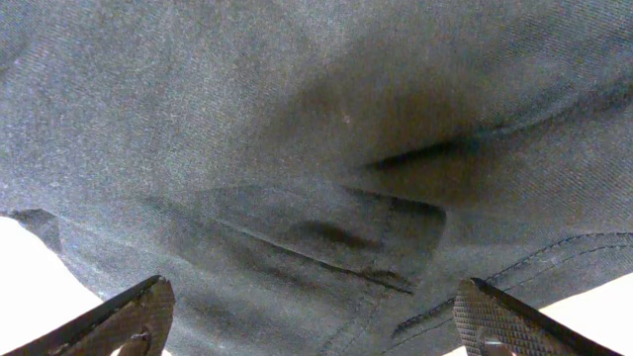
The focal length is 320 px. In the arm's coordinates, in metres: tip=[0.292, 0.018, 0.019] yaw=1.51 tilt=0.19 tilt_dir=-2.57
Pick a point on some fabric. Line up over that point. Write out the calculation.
Fabric: at (354, 204)
Where the gripper would land: (320, 254)
Offset right in the image ≈ 0.011 m
Offset up in the image ≈ 0.021 m
Image right, in the arm's axes = (cos(yaw), sin(yaw)) = (cos(1.51), sin(1.51)) = (0.061, 0.998)
Image up, in the arm's axes = (-sin(yaw), cos(yaw)) = (-0.998, 0.061)
Move = offset right × image right + offset up × image up = 0.011 × (0.061, 0.998) + 0.021 × (-0.998, 0.061) = (-0.020, 0.012) m
Target = tip + move = (0.292, 0.018) + (-0.020, 0.012) = (0.272, 0.030) m
Distance to move = √((-0.020)² + 0.012²) = 0.023 m
Lined up before the move (within 0.02 m)? 0.023 ≥ 0.02, so no
